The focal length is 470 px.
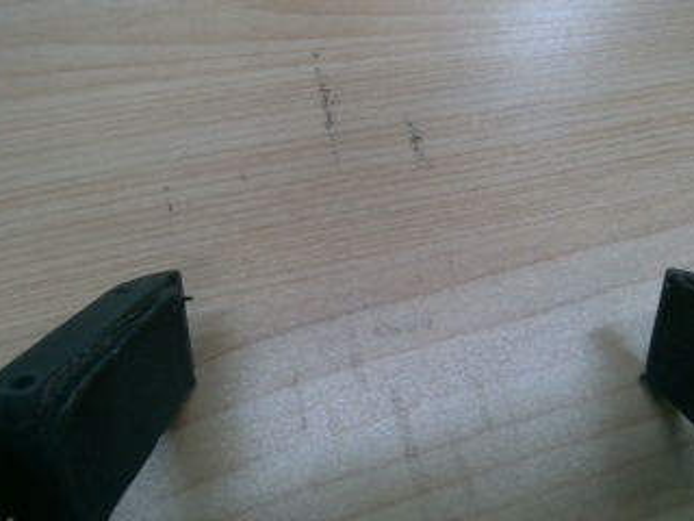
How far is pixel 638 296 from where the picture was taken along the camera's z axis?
0.328 feet

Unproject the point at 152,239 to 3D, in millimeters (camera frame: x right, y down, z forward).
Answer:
(-46, -5, 114)

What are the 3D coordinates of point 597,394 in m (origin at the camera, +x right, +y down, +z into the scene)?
(0.050, 0.027, 0.091)

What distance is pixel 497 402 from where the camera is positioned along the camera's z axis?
0.302 feet

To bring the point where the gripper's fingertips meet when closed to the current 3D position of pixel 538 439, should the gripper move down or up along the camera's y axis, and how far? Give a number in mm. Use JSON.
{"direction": "down", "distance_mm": 27}

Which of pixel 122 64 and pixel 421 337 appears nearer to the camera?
pixel 421 337

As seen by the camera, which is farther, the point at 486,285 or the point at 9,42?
the point at 9,42

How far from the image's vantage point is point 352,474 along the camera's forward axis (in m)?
0.088

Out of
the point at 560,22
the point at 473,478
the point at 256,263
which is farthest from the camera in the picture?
the point at 560,22

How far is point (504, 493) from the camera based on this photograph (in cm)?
8.5

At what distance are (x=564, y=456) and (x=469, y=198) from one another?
60 millimetres

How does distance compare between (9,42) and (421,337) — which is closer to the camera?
(421,337)

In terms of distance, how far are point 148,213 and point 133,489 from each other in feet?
0.203

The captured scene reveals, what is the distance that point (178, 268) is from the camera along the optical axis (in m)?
0.111

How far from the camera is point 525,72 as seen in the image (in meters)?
0.131

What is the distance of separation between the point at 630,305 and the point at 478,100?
6.6cm

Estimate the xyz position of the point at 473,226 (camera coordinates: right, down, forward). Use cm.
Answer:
(3.0, -0.8, 11.0)

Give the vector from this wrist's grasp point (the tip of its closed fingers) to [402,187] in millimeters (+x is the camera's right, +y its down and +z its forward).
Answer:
(-1, -26, 4)

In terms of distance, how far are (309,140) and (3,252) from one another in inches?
3.10

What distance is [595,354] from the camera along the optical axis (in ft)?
0.311

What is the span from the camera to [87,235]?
11.6 cm

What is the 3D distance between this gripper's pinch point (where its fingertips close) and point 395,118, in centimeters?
4.8

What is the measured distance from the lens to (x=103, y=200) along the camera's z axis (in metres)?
0.121

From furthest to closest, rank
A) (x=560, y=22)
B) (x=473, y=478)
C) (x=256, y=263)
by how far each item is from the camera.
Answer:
1. (x=560, y=22)
2. (x=256, y=263)
3. (x=473, y=478)

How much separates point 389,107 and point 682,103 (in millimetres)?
80

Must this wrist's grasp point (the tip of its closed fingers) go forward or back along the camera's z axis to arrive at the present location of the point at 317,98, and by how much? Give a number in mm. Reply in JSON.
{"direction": "forward", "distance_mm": 18}
